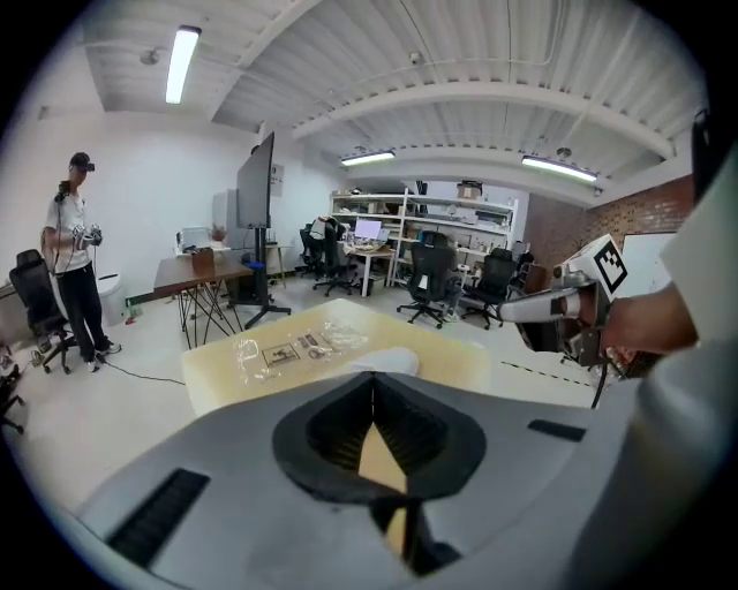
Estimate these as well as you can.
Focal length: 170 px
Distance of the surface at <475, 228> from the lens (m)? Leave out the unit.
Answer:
2.61
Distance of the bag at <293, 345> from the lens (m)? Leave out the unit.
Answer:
0.41
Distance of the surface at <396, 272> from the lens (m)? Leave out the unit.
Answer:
3.58
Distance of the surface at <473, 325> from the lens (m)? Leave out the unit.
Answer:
2.28
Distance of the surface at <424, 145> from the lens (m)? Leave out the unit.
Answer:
2.71
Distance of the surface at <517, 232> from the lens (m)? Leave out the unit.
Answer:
5.78
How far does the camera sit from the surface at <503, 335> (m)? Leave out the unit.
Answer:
2.04
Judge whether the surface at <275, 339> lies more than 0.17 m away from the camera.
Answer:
Yep.
